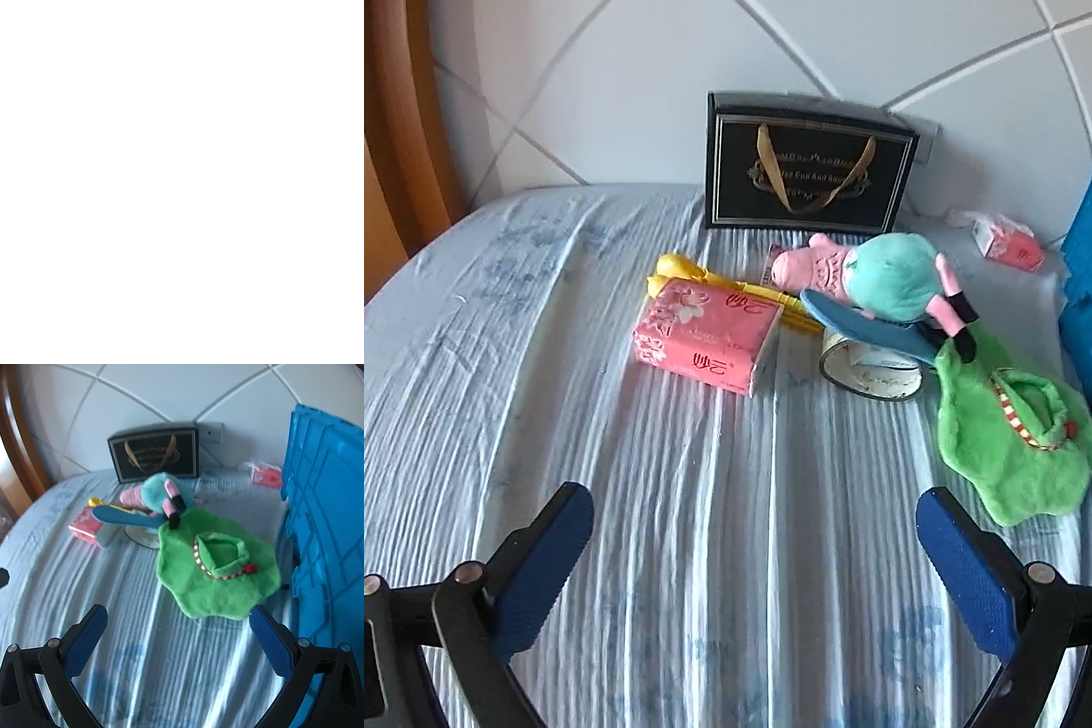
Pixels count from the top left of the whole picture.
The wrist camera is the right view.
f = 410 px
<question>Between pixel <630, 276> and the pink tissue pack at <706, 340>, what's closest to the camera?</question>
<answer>The pink tissue pack at <706, 340></answer>
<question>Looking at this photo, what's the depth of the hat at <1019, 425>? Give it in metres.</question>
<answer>0.263 metres</answer>
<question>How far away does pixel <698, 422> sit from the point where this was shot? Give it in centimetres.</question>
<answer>33.3 centimetres</answer>
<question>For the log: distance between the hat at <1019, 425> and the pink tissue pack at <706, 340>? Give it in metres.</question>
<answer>0.269 metres</answer>
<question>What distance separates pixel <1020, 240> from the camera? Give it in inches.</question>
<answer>19.9 inches</answer>
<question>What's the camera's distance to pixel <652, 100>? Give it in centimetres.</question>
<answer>51.8 centimetres</answer>
